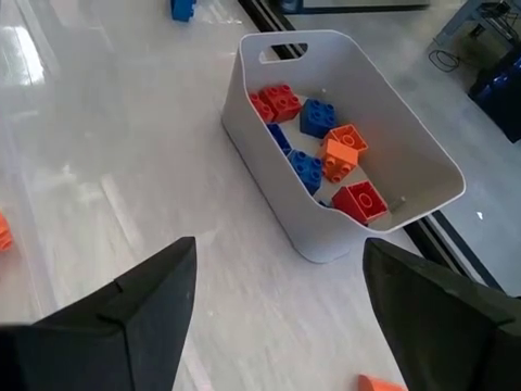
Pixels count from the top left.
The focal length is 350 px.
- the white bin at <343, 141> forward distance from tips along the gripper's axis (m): 0.251
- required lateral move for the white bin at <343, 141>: right
